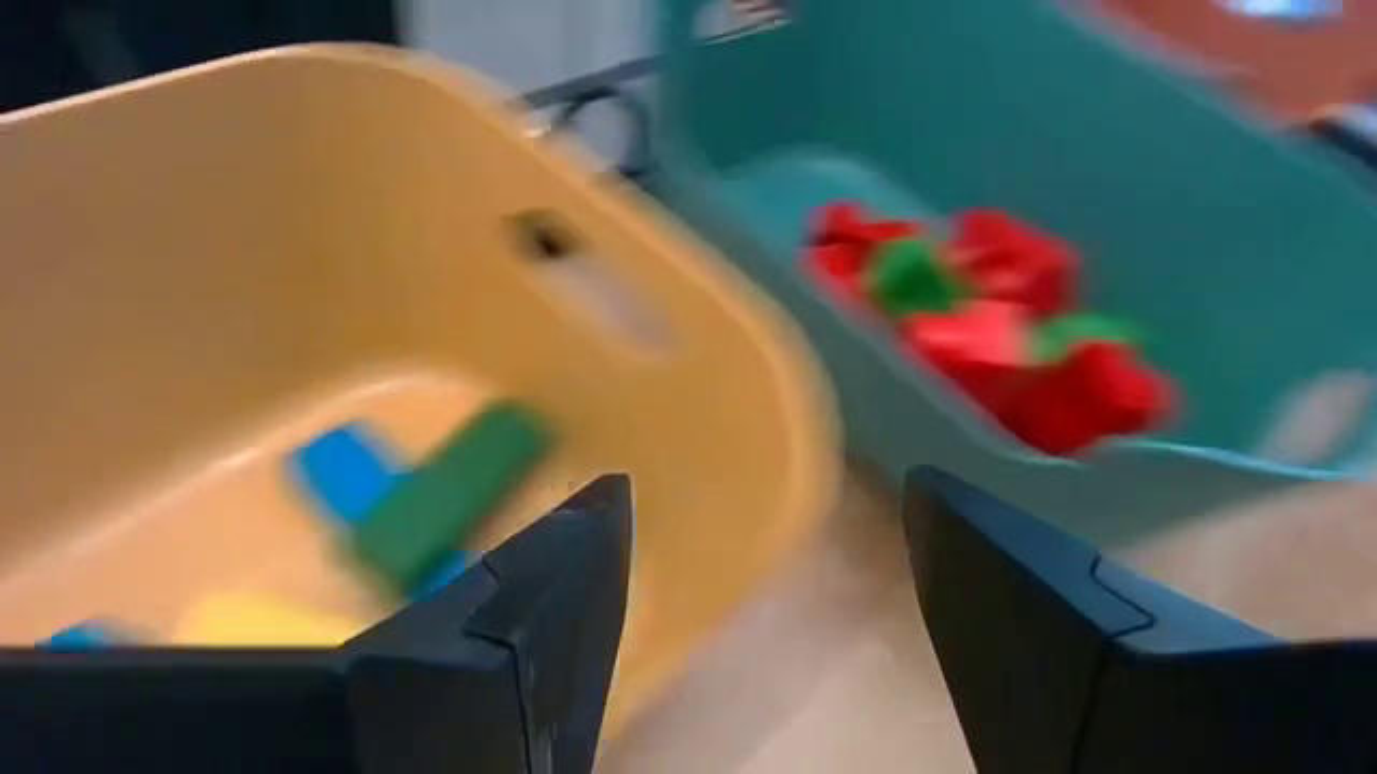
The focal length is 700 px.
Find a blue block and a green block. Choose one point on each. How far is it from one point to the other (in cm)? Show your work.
Blue block: pixel (347, 465), depth ~ 22.6 cm
Green block: pixel (446, 495), depth ~ 22.0 cm
Offset across the image ~ 3.6 cm
Depth offset = 22.6 - 22.0 = 0.6 cm
Total distance = sqrt(offset across the image**2 + depth offset**2) = sqrt(3.6**2 + 0.6**2) = 3.6 cm
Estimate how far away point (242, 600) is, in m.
0.201
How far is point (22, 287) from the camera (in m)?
0.166
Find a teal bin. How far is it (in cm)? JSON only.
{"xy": [926, 108], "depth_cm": 35.8}
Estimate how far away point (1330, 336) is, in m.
0.256
